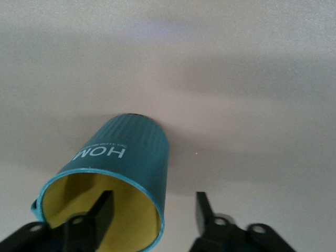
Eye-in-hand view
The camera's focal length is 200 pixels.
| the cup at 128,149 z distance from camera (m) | 0.146 |
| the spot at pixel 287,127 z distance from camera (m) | 0.199 |
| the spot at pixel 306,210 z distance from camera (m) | 0.243 |
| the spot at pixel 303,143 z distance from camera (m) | 0.205 |
